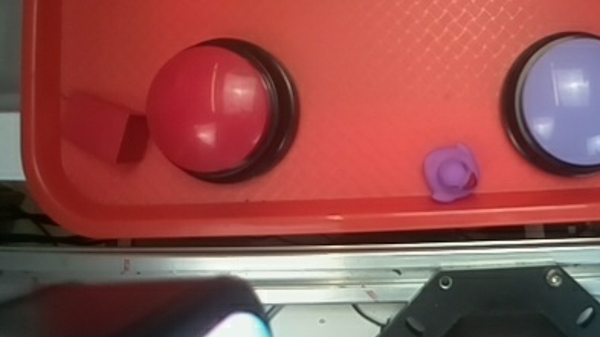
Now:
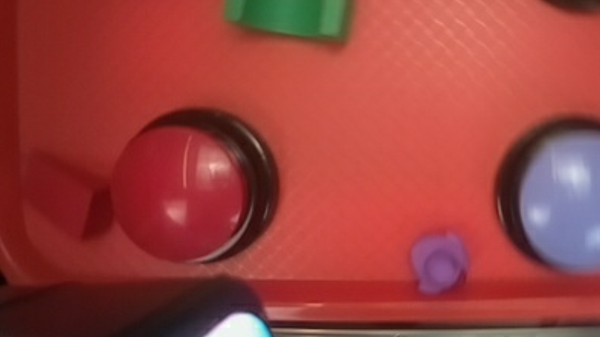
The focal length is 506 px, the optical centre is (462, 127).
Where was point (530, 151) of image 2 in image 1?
[531, 66]
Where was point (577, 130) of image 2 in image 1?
[575, 43]
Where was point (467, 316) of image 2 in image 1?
[481, 223]
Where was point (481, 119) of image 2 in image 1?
[486, 41]
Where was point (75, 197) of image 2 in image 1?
[113, 120]
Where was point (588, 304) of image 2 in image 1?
[595, 208]
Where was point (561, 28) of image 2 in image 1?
out of view
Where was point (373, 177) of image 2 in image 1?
[388, 98]
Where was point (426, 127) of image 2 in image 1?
[435, 50]
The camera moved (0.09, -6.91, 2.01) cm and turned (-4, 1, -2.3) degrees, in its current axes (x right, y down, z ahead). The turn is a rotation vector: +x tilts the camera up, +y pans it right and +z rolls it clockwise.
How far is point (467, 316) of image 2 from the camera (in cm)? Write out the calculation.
Same point in image 1: (481, 223)
Lens distortion: small
With the camera's turn undone = (481, 223) rotated by (4, -1, 2.3) degrees = (469, 187)
Parallax in y = 187 − 316 = -129 px
Pixels from centre = 187 − 127 = 60 px
Depth = (focal length × move down − pixels from centre × move ahead) ÷ parallax = (506 × (-6.91) − 60 × 2.01) ÷ (-129) = (-3496.46 − 120.6) ÷ (-129) = -3617.06 ÷ (-129) = 28.0 cm
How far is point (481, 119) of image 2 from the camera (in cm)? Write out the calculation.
Same point in image 1: (486, 41)
Lens distortion: small
With the camera's turn undone = (486, 41) rotated by (4, -1, 2.3) degrees = (482, 5)
Parallax in y = 5 − 119 = -114 px
Pixels from centre = 5 − 127 = -122 px
Depth = (focal length × move down − pixels from centre × move ahead) ÷ parallax = (506 × (-6.91) − (-122) × 2.01) ÷ (-114) = (-3496.46 − (-245.22)) ÷ (-114) = -3251.24 ÷ (-114) = 28.5 cm
